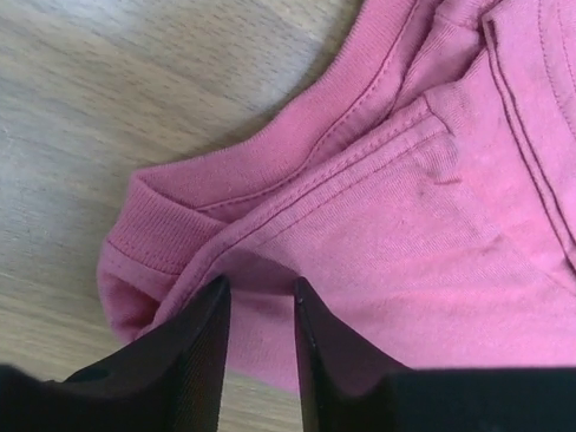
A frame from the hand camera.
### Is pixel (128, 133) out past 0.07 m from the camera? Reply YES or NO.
YES.

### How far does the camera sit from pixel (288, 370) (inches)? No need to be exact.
Around 7 in.

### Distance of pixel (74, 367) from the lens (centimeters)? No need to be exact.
Roughly 15 cm from the viewpoint.

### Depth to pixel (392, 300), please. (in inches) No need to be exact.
Around 7 in.

